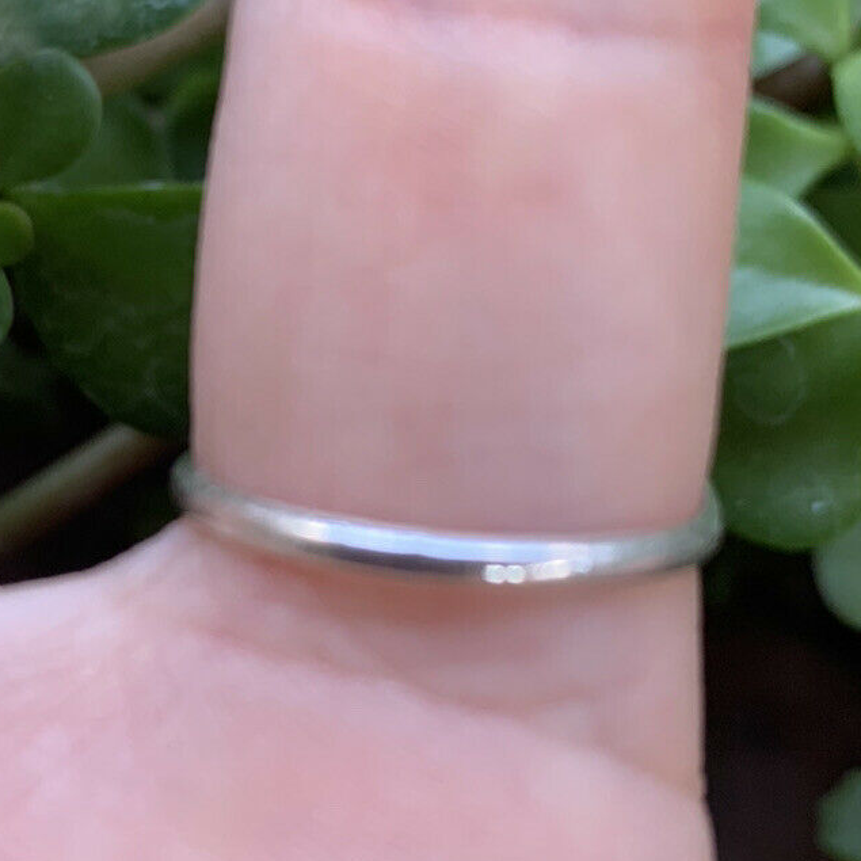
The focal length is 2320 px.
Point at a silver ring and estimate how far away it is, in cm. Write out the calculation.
Location: (444, 545)
Edge pixels: (182, 509), (709, 555)
Apparent span = sqrt((709 - 182)**2 + (555 - 509)**2) = 529 px
Real span ~ 2.1 cm
Depth = focal length * real span / apparent span = 2320 * 2.1 / 529 = 9.2 cm
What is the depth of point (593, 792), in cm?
9.5
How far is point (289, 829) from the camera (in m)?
0.093
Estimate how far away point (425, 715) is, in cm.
9.4
